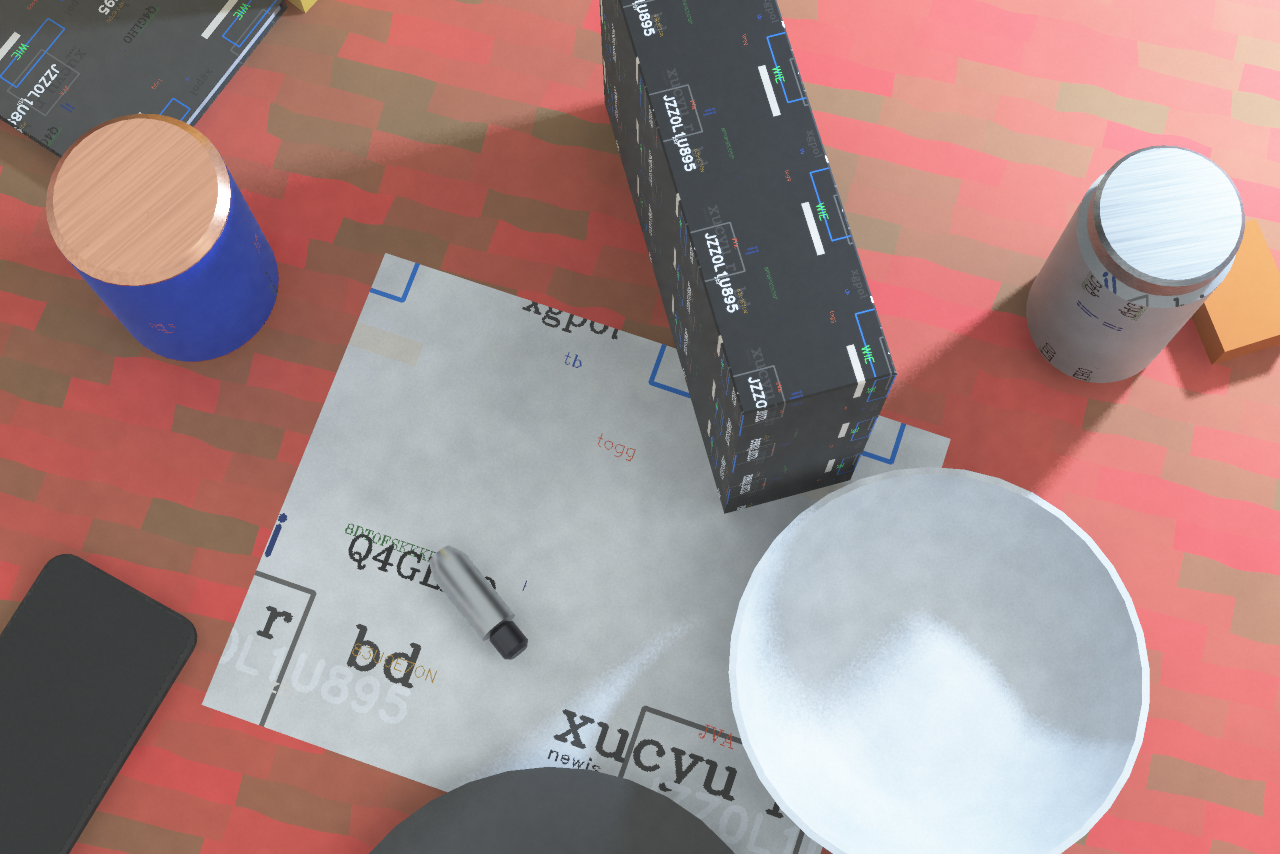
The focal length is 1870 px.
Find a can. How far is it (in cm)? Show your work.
Location: (163, 236)
Opposite edges: (96, 293), (235, 182)
Size in the image = sqrt((235 - 96)**2 + (293 - 182)**2) = 178 px
Actual size ~ 7.2 cm
Distance from the camera = focal length * actual size / size in the image = 1870 * 7.2 / 178 = 75.6 cm
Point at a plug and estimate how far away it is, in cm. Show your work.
Location: (477, 601)
Opposite edges: (438, 552), (519, 654)
Size in the image = sqrt((519 - 438)**2 + (654 - 552)**2) = 130 px
Actual size ~ 5.6 cm
Distance from the camera = focal length * actual size / size in the image = 1870 * 5.6 / 130 = 80.6 cm
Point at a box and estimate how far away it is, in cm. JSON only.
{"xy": [746, 242], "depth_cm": 68.4}
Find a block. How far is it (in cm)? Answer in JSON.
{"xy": [1243, 303], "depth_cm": 82.8}
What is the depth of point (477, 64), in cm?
88.2
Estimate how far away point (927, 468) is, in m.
0.784
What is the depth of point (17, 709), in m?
0.795
